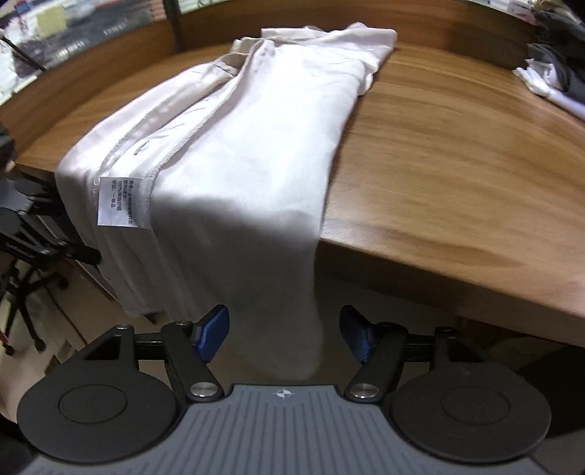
Prompt: From where the camera is, is the point at (x=449, y=230) the more distant one compared to the point at (x=342, y=44)? Return a boolean.
Response: False

Prompt: Which of the two, the point at (x=155, y=27) or the point at (x=510, y=247), is further from the camera? Use a full sentence.
Response: As for the point at (x=155, y=27) and the point at (x=510, y=247), the farther away is the point at (x=155, y=27).

Prompt: how far away is the point at (x=95, y=314) from the point at (x=337, y=215)
Use a full sentence.
Response: Going straight from the point at (x=337, y=215) to the point at (x=95, y=314) covers 1.305m.

Prompt: What is the distance between the camera and the point at (x=53, y=309)? Use a full sentence.
Response: The distance from the camera to the point at (x=53, y=309) is 1.082m.

Prompt: The point at (x=95, y=314) — depth? Use a full sentence.
Response: The z-distance from the camera to the point at (x=95, y=314) is 1.038m.

Prompt: How far does the point at (x=337, y=215) lie from the point of view of this shot? Use a full sentence.
Response: The photo places the point at (x=337, y=215) at a depth of 0.123m.

Prompt: What's the distance between the point at (x=510, y=247) and the point at (x=53, y=309)? Use a full sentence.
Response: The point at (x=510, y=247) and the point at (x=53, y=309) are 1.681m apart.

